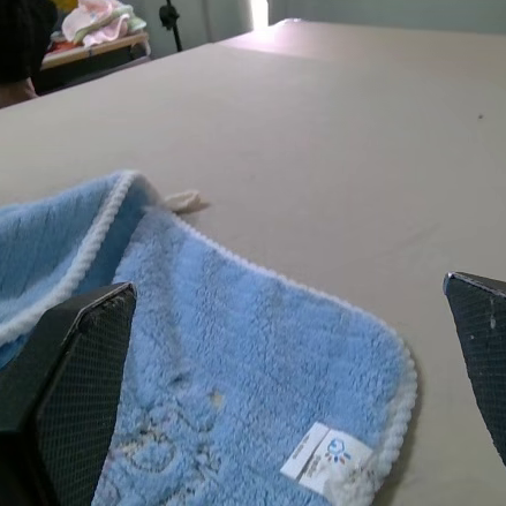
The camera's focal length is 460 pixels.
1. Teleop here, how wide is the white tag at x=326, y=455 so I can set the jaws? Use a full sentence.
For the white tag at x=326, y=455, the width is 19 millimetres.
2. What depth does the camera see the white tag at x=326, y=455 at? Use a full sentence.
In this image, the depth of the white tag at x=326, y=455 is roughly 153 millimetres.
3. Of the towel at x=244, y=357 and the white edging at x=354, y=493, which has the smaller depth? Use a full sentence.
Between the towel at x=244, y=357 and the white edging at x=354, y=493, the one that comes first in depth is the white edging.
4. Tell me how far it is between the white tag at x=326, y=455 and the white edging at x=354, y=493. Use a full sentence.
Between the white tag at x=326, y=455 and the white edging at x=354, y=493, the distance is 15 millimetres.
